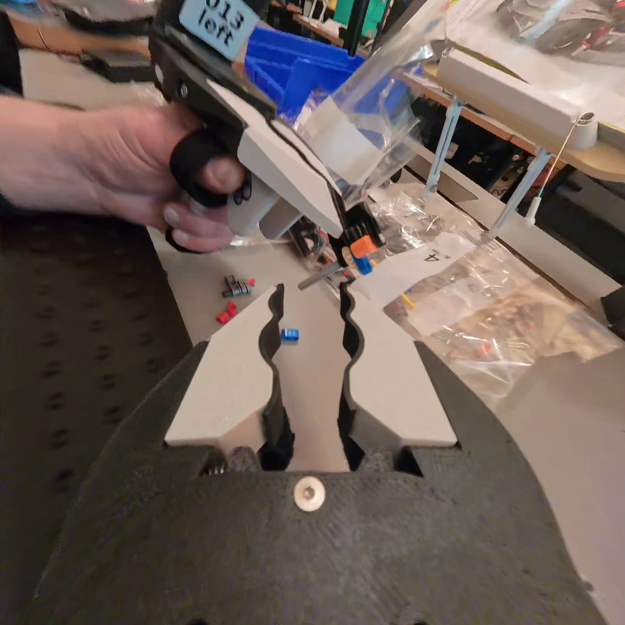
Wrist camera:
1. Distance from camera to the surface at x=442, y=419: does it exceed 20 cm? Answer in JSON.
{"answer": false}
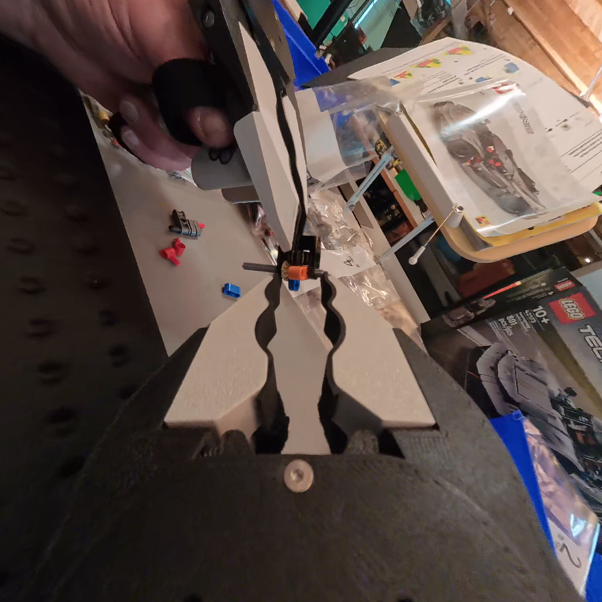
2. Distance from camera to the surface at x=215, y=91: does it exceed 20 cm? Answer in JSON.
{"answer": false}
